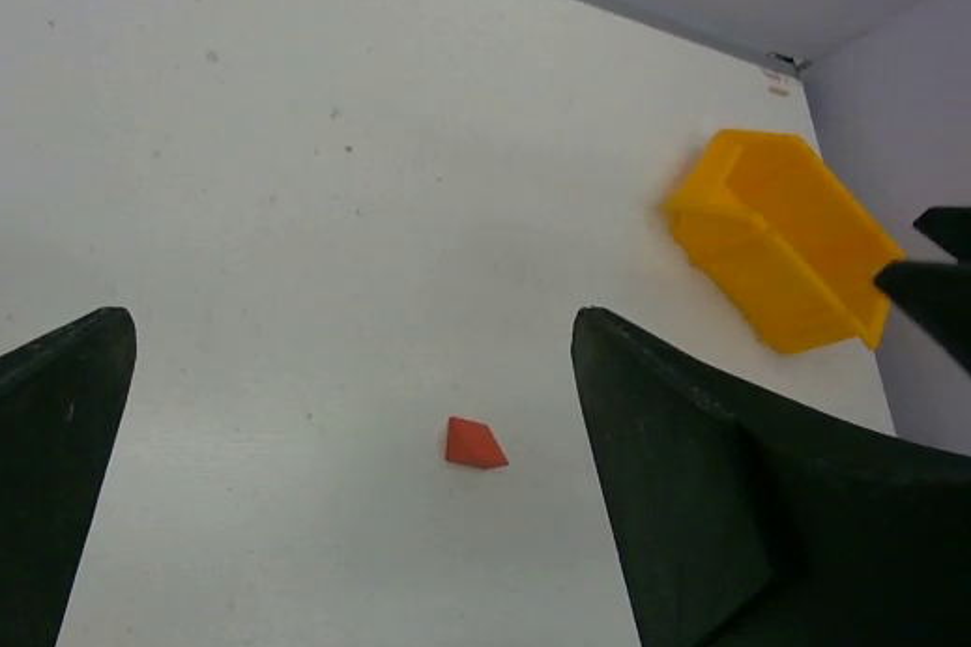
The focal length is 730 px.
Is the gap between the fingertips and the red block at <474, 442> smaller than 20 cm? Answer: no
